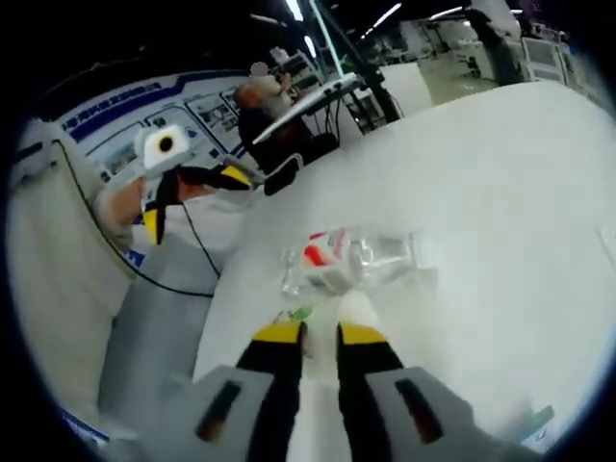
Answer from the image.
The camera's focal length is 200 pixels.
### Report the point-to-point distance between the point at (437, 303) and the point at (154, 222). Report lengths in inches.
about 11.6 inches

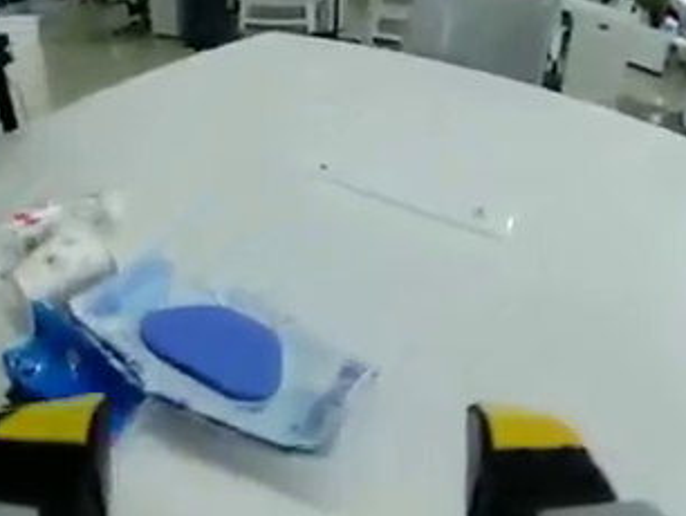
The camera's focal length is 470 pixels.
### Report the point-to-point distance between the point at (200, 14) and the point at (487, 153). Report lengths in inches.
about 133.9 inches

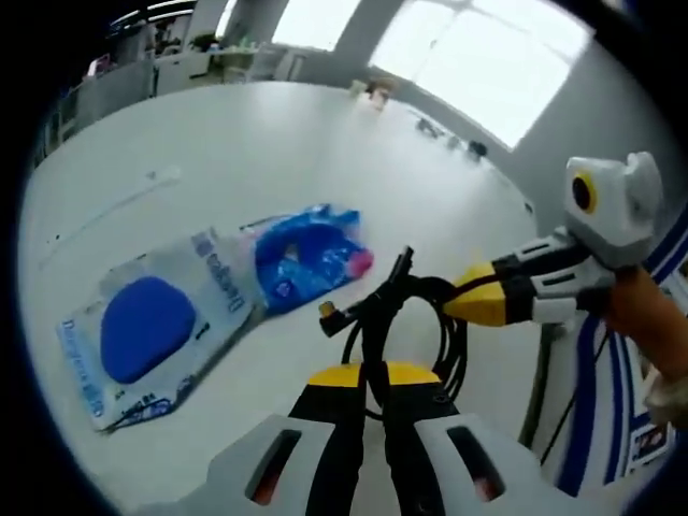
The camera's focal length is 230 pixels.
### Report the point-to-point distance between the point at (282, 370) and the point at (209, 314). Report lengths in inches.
about 2.9 inches

